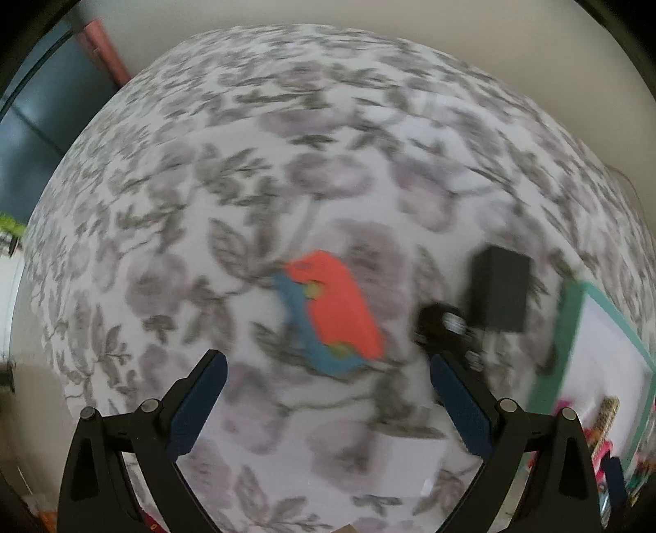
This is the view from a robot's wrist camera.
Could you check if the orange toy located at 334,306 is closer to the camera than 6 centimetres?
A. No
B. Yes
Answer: A
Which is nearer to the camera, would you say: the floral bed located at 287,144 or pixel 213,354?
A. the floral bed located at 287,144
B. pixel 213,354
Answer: B
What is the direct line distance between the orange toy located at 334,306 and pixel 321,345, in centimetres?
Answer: 2.3 centimetres
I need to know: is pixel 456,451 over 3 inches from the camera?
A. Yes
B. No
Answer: A
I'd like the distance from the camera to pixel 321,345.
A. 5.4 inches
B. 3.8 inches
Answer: A
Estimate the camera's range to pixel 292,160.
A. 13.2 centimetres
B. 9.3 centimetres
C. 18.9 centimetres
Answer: C
